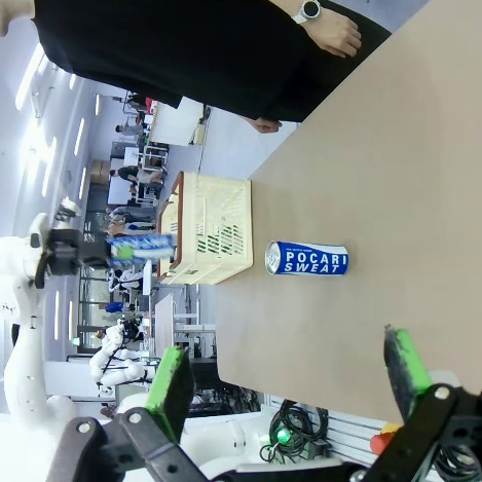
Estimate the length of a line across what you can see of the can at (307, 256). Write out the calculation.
Physical size ≈ 4.9 cm
Edges: (307, 244), (307, 274)
Size in pixels = 274 - 244 = 30 px
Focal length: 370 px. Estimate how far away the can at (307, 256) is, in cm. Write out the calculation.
Distance = focal length × physical size / size in pixels = 370 × 4.9 / 30 = 60.4 cm
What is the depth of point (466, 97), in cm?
43.0
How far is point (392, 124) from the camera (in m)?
0.55
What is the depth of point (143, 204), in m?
5.13
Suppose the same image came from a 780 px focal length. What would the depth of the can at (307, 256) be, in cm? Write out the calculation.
Distance = focal length × physical size / size in pixels = 780 × 4.9 / 30 = 127.4 cm
